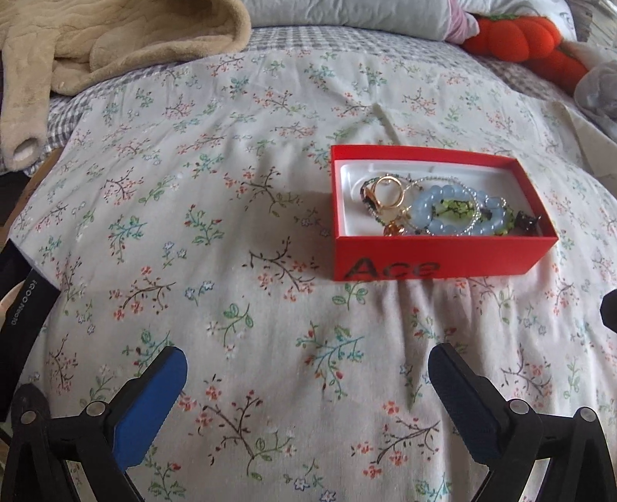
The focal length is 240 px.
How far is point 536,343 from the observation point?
17.0 cm

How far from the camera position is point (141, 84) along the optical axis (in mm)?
380

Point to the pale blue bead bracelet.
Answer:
(449, 211)

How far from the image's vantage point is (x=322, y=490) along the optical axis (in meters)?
0.13

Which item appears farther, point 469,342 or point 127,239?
point 127,239

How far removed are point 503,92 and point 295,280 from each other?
51.2cm

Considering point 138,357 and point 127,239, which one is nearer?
point 138,357

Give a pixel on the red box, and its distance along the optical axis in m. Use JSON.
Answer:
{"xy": [444, 255], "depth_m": 0.180}

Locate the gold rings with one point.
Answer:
(388, 193)

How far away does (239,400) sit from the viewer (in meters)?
0.17

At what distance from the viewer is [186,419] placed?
153 mm

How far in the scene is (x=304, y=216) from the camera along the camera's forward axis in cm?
24.3

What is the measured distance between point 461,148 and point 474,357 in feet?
0.80

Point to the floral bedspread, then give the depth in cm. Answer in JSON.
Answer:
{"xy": [231, 216], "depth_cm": 24.1}

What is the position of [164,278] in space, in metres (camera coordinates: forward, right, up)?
(0.207, -0.117, -0.015)

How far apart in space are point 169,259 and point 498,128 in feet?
1.66

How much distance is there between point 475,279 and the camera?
0.20 m

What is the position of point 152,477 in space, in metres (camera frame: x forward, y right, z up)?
(0.125, -0.105, -0.145)

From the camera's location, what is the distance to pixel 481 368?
164 mm

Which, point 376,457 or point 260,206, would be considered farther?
point 260,206

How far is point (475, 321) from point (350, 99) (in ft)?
1.10
